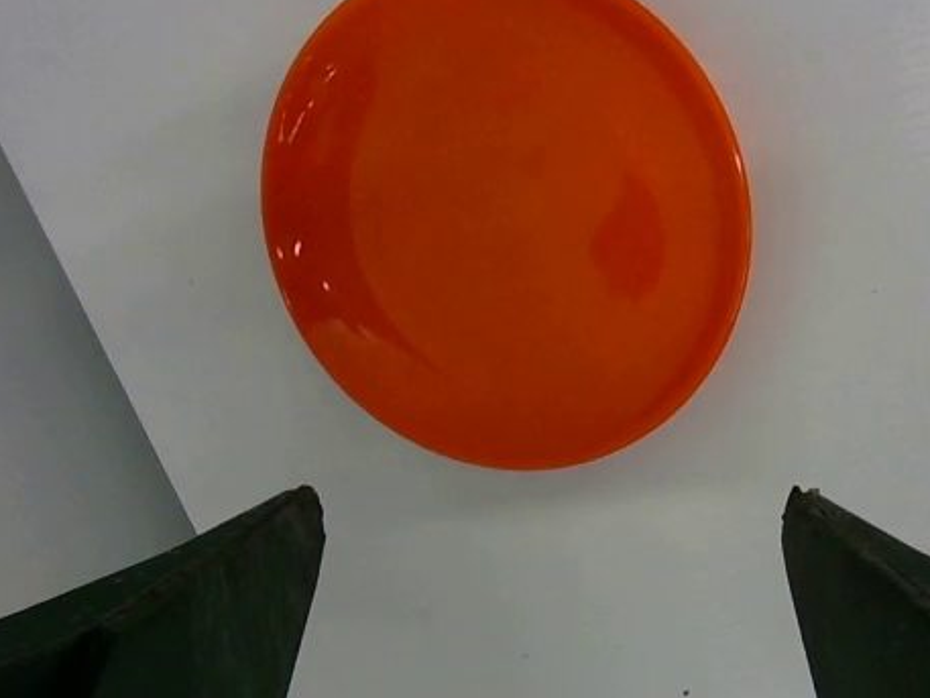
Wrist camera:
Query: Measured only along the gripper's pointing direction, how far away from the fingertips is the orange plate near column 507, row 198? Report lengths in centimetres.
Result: Something like 12cm.
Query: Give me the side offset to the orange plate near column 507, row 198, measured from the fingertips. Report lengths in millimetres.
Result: Roughly 16mm left.
